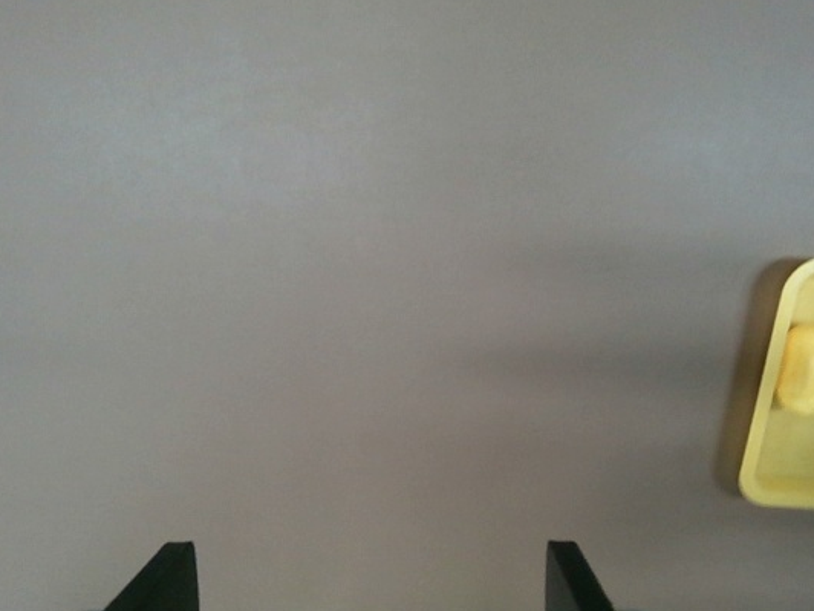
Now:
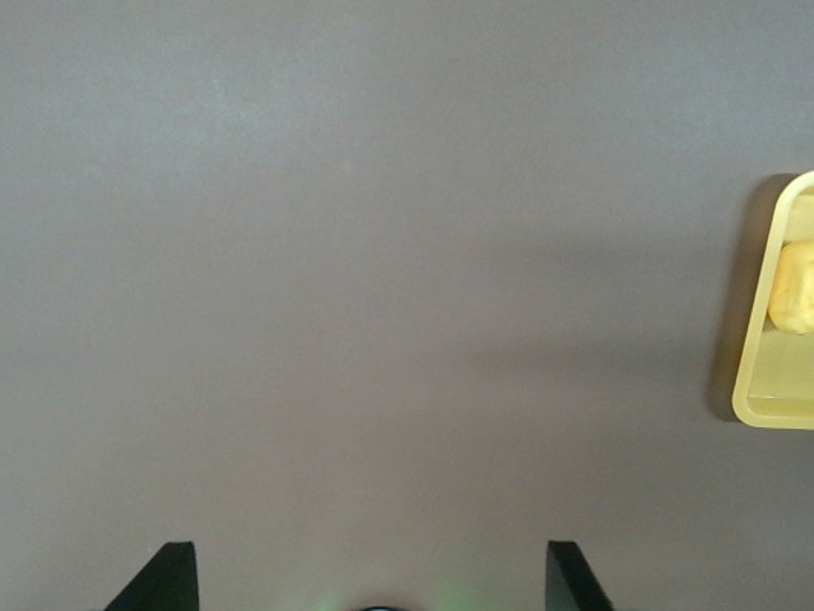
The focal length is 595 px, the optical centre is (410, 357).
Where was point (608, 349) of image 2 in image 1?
[615, 424]
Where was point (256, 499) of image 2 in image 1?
[263, 562]
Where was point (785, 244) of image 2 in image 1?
[793, 326]
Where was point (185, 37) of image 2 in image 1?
[208, 120]
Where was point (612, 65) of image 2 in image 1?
[622, 152]
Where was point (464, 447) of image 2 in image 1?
[471, 516]
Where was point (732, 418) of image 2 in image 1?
[739, 495]
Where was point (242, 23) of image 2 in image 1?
[263, 108]
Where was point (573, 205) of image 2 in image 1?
[582, 285]
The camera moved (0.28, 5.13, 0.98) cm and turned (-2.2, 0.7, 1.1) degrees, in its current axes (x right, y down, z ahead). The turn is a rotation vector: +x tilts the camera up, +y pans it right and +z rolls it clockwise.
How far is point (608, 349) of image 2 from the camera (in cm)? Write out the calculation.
Match in image 1: (615, 424)
Lens distortion: small
With the camera's turn undone = (615, 424) rotated by (2.2, -0.7, -1.1) degrees = (607, 397)
Parallax in y = 397 − 349 = 48 px
Pixels from centre = 397 − 357 = 40 px
Depth = (focal length × move down − pixels from centre × move ahead) / parallax = (595 × 5.13 − 40 × 0.98) / 48 = (3052.35 − 39.2) / 48 = 3013.15 / 48 = 62.8 cm
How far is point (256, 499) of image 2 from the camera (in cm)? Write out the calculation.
Match in image 1: (263, 562)
Lens distortion: small
With the camera's turn undone = (263, 562) rotated by (2.2, -0.7, -1.1) degrees = (261, 540)
Parallax in y = 540 − 499 = 41 px
Pixels from centre = 540 − 357 = 183 px
Depth = (focal length × move down − pixels from centre × move ahead) / parallax = (595 × 5.13 − 183 × 0.98) / 41 = (3052.35 − 179.34) / 41 = 2873.01 / 41 = 70.1 cm
